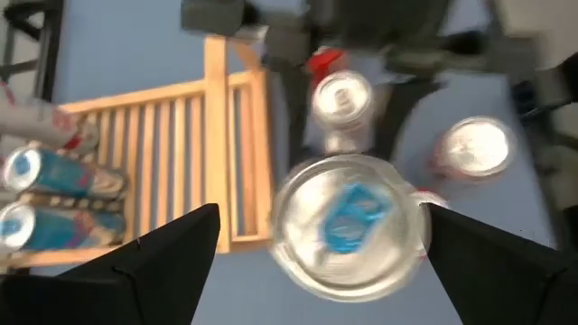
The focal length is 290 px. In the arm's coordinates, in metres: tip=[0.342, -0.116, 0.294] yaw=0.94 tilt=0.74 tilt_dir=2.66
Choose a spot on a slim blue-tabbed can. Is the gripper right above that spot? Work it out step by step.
Slim blue-tabbed can: pixel (39, 228)
Where the gripper would land: (330, 262)
Offset right in the image ≈ -0.300 m
Offset up in the image ≈ 0.028 m
Image right, in the arm's axes = (cos(yaw), sin(yaw)) = (cos(0.94), sin(0.94)) = (0.590, 0.808)
Image up, in the arm's axes = (-sin(yaw), cos(yaw)) = (-0.808, 0.590)
Move = offset right * image right + offset up * image up = -0.300 * (0.590, 0.808) + 0.028 * (-0.808, 0.590) = (-0.200, -0.226) m
Goal = tip + move = (0.342, -0.116) + (-0.200, -0.226) = (0.142, -0.342) m
Distance to move = sqrt((-0.200)^2 + (-0.226)^2) = 0.302 m
Lined up (within 0.02 m)? 0.302 >= 0.02, so no
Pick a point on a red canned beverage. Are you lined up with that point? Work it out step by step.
Red canned beverage: pixel (476, 145)
Where the gripper would land: (330, 262)
Offset right in the image ≈ 0.145 m
Offset up in the image ≈ 0.097 m
Image right, in the arm's axes = (cos(yaw), sin(yaw)) = (cos(0.94), sin(0.94)) = (0.590, 0.808)
Image up, in the arm's axes = (-sin(yaw), cos(yaw)) = (-0.808, 0.590)
Move = offset right * image right + offset up * image up = 0.145 * (0.590, 0.808) + 0.097 * (-0.808, 0.590) = (0.007, 0.174) m
Goal = tip + move = (0.342, -0.116) + (0.007, 0.174) = (0.349, 0.058) m
Distance to move = sqrt(0.007^2 + 0.174^2) = 0.174 m
Lined up (within 0.02 m)? 0.174 >= 0.02, so no
